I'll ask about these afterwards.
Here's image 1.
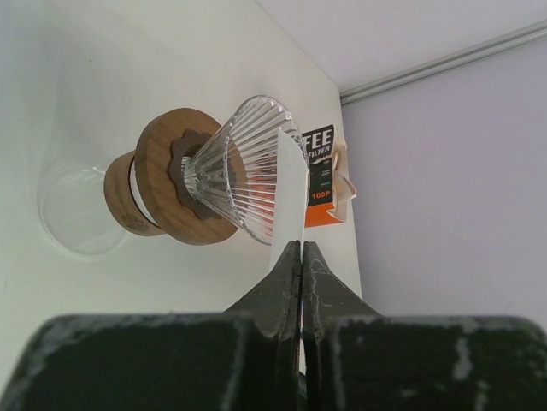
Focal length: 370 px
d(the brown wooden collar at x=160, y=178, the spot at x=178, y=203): 2.0 centimetres
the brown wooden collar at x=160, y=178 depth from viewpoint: 24.0 centimetres
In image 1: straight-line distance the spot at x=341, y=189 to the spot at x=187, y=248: 22.6 centimetres
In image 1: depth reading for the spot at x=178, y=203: 24.7 centimetres
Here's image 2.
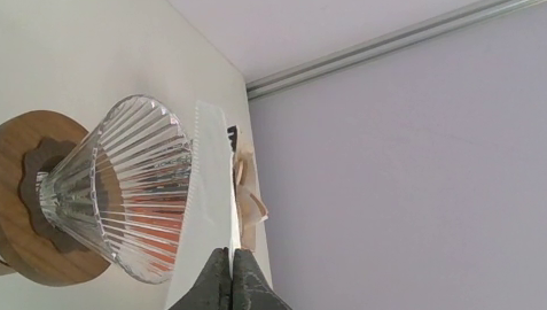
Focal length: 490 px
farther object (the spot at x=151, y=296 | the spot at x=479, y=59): the spot at x=479, y=59
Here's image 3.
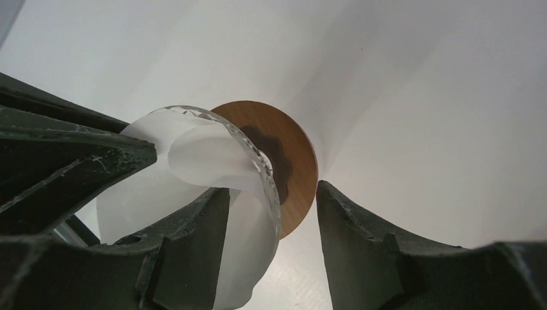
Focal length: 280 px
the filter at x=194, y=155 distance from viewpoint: 13.5 centimetres
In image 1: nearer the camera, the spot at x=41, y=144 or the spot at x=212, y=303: the spot at x=41, y=144
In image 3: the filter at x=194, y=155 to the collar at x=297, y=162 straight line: 7.1 centimetres
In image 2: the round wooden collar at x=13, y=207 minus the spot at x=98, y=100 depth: -32.4 centimetres
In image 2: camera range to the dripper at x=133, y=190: 29.2 centimetres
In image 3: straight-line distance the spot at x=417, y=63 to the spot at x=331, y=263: 26.2 centimetres
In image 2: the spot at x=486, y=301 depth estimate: 80.3 centimetres
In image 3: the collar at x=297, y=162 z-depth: 18.0 centimetres
